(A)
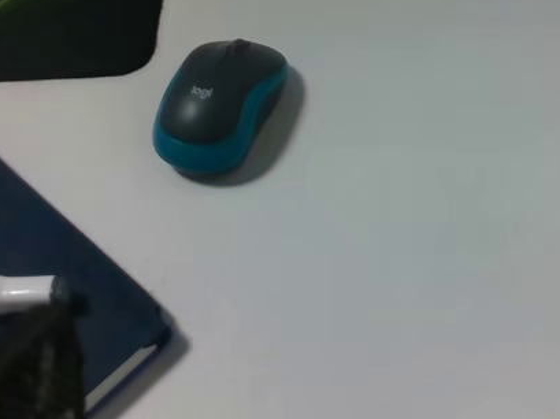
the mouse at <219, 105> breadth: 5.5 centimetres.
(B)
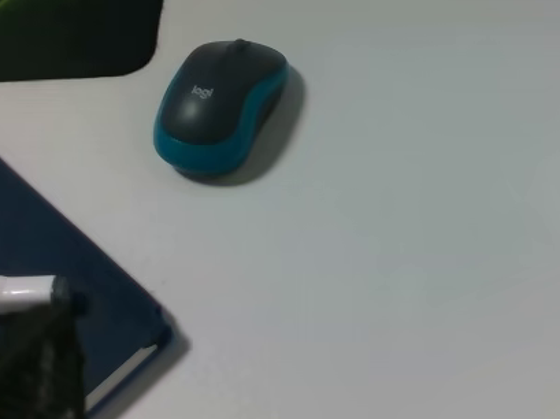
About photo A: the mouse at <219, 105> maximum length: 8.3 centimetres.
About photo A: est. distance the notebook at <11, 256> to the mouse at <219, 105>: 12.7 centimetres.
